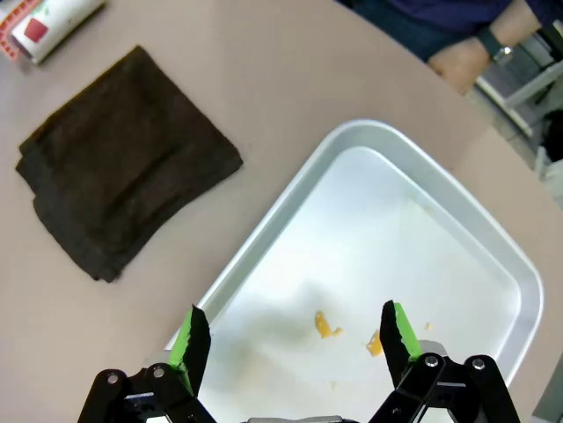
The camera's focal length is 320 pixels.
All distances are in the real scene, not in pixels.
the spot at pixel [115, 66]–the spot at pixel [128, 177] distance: 0.119 meters.
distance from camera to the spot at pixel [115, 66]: 0.253 meters.
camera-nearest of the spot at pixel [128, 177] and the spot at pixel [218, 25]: The spot at pixel [128, 177].
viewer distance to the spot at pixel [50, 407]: 0.202 meters.
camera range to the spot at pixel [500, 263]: 0.280 meters.
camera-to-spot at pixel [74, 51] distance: 0.259 meters.
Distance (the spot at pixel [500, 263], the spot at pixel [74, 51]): 0.503 meters.
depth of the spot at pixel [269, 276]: 0.247 meters.
